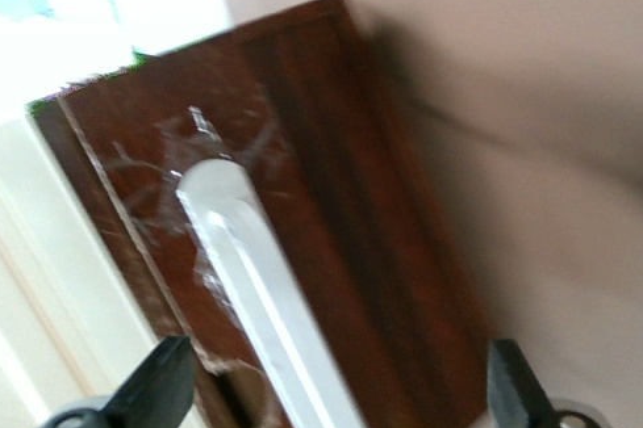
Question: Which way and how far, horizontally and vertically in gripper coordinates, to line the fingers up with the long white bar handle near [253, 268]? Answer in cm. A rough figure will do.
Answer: left by 6 cm; down by 3 cm

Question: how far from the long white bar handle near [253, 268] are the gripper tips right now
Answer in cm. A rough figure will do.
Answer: ~14 cm

